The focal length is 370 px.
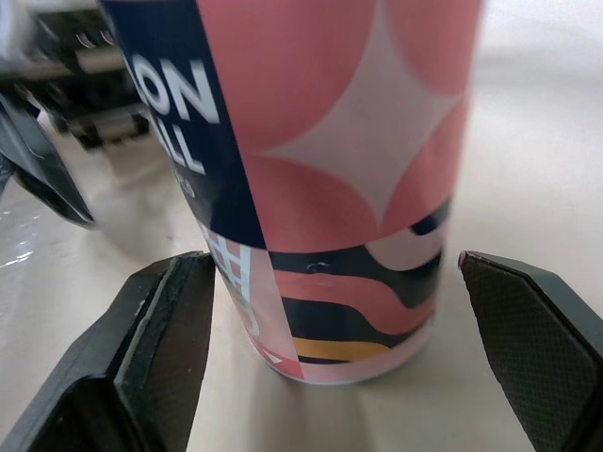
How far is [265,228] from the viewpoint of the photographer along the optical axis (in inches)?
2.65

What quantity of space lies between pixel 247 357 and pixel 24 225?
0.431ft

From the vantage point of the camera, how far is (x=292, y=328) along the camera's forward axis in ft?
0.283

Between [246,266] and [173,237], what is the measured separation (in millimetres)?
84

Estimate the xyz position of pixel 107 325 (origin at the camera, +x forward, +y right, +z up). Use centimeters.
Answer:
(6.1, -3.3, -1.6)

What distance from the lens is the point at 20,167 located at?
139 mm

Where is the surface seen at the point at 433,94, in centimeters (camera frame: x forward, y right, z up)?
(6.0, 2.1, 2.2)

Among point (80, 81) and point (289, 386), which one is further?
point (80, 81)

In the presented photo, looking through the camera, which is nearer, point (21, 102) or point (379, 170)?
point (379, 170)

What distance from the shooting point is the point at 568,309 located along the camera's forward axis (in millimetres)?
65

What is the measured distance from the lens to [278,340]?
0.093m

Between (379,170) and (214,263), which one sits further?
(214,263)

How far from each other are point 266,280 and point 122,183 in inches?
5.40

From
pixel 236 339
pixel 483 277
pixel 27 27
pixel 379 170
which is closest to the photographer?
pixel 379 170

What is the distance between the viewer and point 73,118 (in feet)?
0.569

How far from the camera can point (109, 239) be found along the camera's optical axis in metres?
0.152

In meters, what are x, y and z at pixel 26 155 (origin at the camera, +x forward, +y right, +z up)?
(0.138, -0.106, 0.028)

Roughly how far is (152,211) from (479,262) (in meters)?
0.134

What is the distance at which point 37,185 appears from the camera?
0.139m

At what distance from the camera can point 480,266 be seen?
90 millimetres

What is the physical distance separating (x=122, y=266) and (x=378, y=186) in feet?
0.378

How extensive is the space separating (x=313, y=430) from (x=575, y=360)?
60mm

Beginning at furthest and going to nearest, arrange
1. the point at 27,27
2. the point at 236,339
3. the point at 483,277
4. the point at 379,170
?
the point at 27,27 > the point at 236,339 > the point at 483,277 > the point at 379,170
